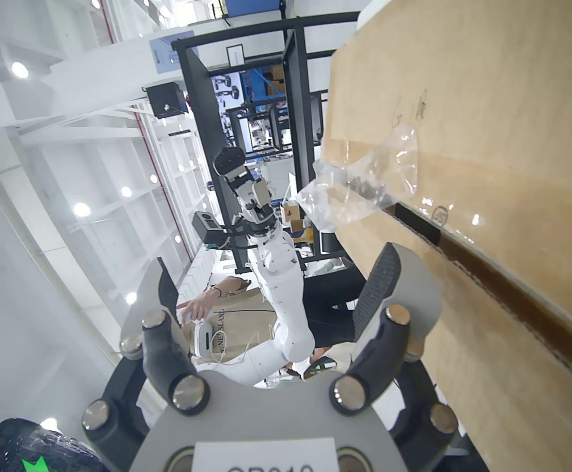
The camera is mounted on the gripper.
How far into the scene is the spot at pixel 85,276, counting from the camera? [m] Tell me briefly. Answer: 3.32 m, roughly.
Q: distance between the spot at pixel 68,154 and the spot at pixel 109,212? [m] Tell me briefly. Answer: Estimated: 1.15 m.
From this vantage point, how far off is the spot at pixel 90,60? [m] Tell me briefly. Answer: Close to 2.85 m.
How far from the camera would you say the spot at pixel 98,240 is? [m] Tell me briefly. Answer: The depth is 3.76 m.
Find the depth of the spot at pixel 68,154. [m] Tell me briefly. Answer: Estimated at 3.40 m.
